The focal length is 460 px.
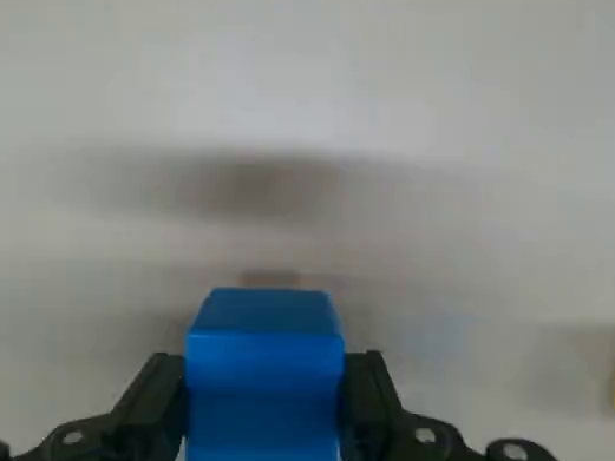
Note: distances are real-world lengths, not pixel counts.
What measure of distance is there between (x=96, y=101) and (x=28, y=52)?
3.7 cm

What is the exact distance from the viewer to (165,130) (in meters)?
0.215

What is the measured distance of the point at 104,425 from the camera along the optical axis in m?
0.101

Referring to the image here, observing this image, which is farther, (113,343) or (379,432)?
(113,343)

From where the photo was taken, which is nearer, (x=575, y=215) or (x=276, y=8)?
(x=276, y=8)

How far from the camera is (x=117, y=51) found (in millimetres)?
207

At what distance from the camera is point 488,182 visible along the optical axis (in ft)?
0.754

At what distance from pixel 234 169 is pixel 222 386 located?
4.77 inches

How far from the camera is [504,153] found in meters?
0.228

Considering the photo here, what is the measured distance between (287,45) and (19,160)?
0.139 m

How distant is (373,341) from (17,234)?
186 millimetres

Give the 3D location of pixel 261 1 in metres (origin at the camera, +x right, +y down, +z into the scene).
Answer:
(-0.021, -0.106, 0.208)

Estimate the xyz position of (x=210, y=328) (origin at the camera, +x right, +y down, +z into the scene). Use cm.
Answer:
(-2.7, 2.7, 12.5)

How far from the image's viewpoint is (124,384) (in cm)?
23.5

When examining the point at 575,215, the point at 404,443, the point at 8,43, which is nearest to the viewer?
the point at 404,443

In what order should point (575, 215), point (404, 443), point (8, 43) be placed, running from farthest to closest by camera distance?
1. point (575, 215)
2. point (8, 43)
3. point (404, 443)

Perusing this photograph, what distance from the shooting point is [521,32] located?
0.218 metres

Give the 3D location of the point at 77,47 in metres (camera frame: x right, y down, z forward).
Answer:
(-0.106, -0.084, 0.205)

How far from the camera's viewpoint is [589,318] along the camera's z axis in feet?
0.809

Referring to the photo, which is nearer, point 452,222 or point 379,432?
point 379,432

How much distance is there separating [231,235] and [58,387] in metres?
0.122

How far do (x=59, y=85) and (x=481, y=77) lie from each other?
0.200 m

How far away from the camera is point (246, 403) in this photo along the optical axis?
4.88 inches
